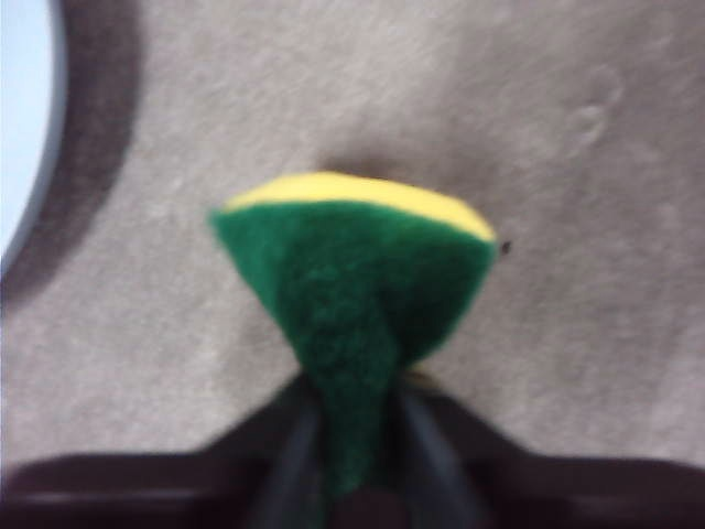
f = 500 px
Q: What's the camera depth reading for the point at column 380, row 384?
A: Maybe 114 mm.
Q: What's the camera depth reading for the point at column 208, row 395?
A: Maybe 159 mm.
Q: What's the camera depth reading for the point at column 176, row 371?
A: Maybe 159 mm.
Q: What's the camera depth reading for the point at column 313, row 429?
A: Maybe 93 mm.
Q: What's the camera depth reading for the point at column 434, row 500?
A: Maybe 83 mm.
Q: What's the camera depth reading for the point at column 467, row 311?
A: Maybe 155 mm.
Q: So how far away from us is the point at column 411, row 382 in this picture?
A: That's 108 mm.
Q: Between the point at column 313, row 429 and the point at column 380, row 384, how far is it?
A: Estimated: 25 mm.
